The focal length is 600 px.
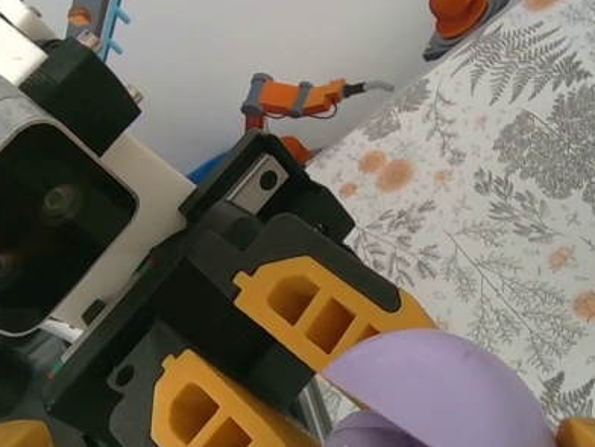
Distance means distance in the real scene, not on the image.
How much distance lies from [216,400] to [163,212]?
6.1cm

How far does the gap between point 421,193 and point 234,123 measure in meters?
0.26

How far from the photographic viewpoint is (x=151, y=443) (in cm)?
13.2

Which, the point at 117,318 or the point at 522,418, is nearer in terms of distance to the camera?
the point at 522,418

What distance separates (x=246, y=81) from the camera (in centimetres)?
68.5

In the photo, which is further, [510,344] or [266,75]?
[266,75]

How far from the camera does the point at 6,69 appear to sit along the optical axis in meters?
0.13

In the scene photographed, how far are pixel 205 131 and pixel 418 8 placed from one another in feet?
0.93

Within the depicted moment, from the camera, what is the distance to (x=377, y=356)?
0.10m

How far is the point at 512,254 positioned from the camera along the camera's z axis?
46.2 cm

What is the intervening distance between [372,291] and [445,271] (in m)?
0.38

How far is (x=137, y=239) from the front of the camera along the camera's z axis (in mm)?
167

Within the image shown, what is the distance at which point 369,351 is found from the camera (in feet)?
0.34

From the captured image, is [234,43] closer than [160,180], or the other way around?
[160,180]

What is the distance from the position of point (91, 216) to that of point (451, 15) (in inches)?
26.02

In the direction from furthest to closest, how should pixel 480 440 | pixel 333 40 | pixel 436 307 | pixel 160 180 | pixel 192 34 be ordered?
pixel 333 40, pixel 192 34, pixel 436 307, pixel 160 180, pixel 480 440

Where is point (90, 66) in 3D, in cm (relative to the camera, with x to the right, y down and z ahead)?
(-4.3, -3.2, 12.3)

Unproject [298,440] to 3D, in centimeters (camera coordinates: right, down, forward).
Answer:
(0.0, 4.9, 13.3)

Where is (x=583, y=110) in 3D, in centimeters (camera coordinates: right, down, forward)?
(23.9, -9.5, 49.9)

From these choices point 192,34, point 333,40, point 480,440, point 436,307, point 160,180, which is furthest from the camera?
point 333,40

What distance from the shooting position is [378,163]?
0.61m

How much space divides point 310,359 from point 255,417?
1.7 cm

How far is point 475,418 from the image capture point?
0.281ft
